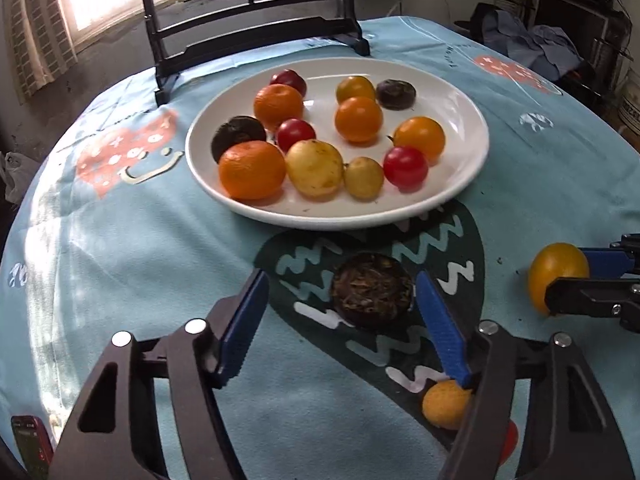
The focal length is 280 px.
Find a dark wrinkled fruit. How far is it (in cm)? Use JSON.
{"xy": [372, 295], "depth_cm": 12.6}
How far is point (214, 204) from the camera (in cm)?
19.3
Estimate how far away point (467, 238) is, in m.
0.169
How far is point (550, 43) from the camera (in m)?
0.775
